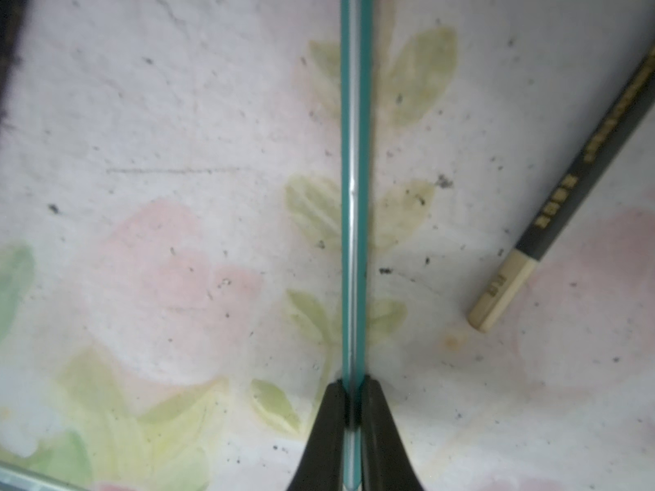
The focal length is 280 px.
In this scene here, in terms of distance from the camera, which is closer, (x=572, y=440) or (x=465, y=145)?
(x=465, y=145)

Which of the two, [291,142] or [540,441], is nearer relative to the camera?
[291,142]

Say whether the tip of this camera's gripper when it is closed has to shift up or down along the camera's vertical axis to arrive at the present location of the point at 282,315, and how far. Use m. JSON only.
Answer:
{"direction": "up", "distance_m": 0.028}

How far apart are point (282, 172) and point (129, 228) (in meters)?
0.051

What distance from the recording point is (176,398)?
4.32 inches

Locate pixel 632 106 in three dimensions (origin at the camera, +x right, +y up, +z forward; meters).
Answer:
(0.069, 0.029, 0.056)

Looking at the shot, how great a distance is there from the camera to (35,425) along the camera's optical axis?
4.83 inches

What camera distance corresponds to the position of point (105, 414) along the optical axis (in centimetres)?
11.6

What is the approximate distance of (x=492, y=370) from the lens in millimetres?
90

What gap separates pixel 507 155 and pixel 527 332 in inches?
2.11

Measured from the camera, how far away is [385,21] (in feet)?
0.204

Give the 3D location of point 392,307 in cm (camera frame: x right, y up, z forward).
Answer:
(2.1, -1.8, 8.7)

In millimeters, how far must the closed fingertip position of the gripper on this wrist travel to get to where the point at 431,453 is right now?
43

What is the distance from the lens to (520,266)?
0.233 ft

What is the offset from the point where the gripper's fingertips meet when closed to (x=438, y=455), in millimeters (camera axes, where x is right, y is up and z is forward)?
(35, -27, 9)

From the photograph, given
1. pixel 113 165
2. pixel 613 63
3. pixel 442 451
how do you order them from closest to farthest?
1. pixel 613 63
2. pixel 113 165
3. pixel 442 451

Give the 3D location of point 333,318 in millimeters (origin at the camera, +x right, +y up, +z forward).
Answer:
(2, -22, 90)

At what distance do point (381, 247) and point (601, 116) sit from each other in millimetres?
63

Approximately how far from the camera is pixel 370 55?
0.065 metres

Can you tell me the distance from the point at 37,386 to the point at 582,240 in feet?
0.639

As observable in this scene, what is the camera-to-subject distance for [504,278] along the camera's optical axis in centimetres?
7.4

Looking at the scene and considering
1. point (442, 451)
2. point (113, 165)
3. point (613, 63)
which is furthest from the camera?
point (442, 451)

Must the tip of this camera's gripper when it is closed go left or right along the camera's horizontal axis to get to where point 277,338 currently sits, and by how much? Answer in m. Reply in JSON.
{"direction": "left", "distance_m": 0.025}

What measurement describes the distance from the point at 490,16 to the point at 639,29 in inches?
1.34

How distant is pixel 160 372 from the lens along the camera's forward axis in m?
0.106

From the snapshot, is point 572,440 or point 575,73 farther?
point 572,440

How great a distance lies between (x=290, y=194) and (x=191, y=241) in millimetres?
34
